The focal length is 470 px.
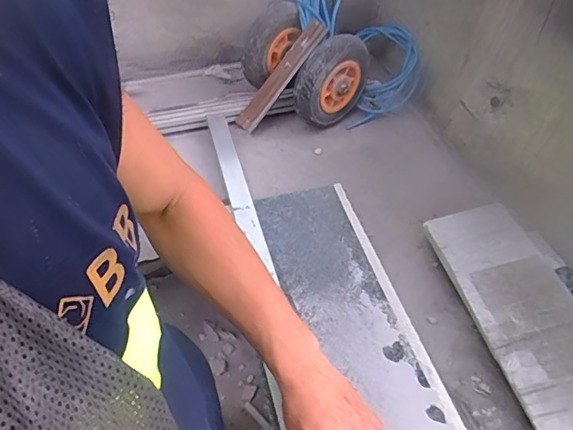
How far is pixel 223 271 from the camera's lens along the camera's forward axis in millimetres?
464

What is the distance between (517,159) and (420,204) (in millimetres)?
174

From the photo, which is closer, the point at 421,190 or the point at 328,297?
the point at 328,297

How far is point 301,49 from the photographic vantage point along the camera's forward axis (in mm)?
985

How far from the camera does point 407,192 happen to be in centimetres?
86.7

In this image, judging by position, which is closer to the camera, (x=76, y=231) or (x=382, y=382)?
(x=76, y=231)

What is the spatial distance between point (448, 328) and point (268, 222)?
12.89 inches

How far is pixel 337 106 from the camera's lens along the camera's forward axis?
3.183ft

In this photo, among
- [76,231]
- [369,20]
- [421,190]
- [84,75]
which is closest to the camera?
[76,231]

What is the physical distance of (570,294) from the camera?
64.7 cm

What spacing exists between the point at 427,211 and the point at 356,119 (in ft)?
0.948

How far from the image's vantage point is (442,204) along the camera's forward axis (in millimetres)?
824

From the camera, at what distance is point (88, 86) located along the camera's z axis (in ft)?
0.922

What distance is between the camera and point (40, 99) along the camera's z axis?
0.232 meters

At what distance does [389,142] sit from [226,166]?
1.151 ft

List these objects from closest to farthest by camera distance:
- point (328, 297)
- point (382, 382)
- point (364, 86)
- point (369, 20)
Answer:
point (382, 382), point (328, 297), point (364, 86), point (369, 20)

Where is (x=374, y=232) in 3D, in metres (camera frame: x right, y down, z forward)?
(0.152, 0.030, 0.806)

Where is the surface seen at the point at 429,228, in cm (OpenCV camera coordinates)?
(23.1, 2.1, 75.4)

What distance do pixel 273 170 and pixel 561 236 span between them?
0.502 meters

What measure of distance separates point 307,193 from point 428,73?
410 mm

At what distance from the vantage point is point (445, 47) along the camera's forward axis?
0.979m

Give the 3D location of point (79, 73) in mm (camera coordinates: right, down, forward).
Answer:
(-120, -82, 270)

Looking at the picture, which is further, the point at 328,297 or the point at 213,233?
the point at 328,297
